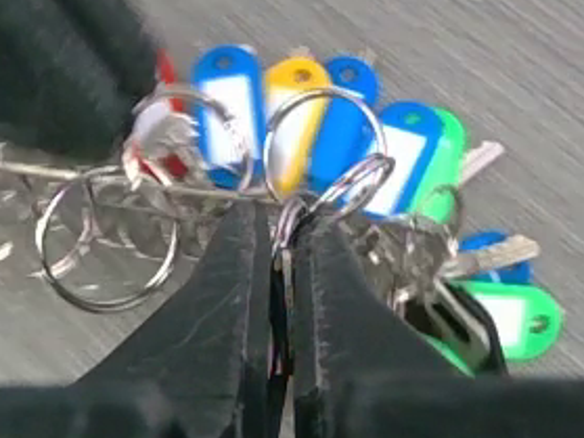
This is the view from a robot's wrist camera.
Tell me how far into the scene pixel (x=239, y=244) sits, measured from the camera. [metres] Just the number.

0.126

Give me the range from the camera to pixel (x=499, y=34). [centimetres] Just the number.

29.8

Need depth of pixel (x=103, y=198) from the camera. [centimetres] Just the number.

26.4

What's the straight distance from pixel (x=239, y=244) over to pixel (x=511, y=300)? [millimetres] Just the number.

165

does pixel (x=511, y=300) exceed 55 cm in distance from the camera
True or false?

False.

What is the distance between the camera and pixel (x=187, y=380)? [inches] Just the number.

3.3

